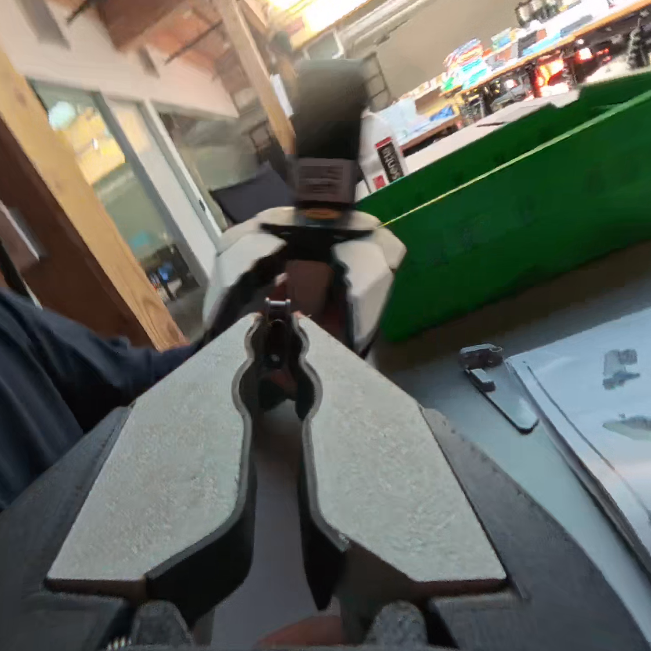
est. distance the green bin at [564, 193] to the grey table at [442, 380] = 16.7 centimeters
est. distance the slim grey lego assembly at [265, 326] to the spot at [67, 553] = 8.3 centimeters
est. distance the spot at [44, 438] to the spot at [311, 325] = 30.0 centimeters
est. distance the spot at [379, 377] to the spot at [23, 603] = 7.8 centimeters
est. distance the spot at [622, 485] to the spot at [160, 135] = 557.9 centimeters
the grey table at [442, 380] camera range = 33.7 centimeters
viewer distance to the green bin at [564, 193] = 37.4 centimeters
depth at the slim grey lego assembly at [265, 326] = 13.5 centimeters
